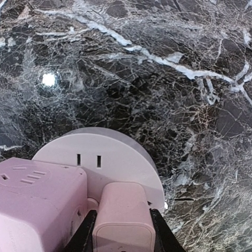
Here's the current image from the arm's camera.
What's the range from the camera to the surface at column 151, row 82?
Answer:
5.1 inches.
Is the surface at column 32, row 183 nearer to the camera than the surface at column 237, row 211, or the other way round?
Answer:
The surface at column 32, row 183.
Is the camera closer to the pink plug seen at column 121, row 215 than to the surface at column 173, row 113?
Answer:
Yes.
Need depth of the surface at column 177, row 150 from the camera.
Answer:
5.3 inches.
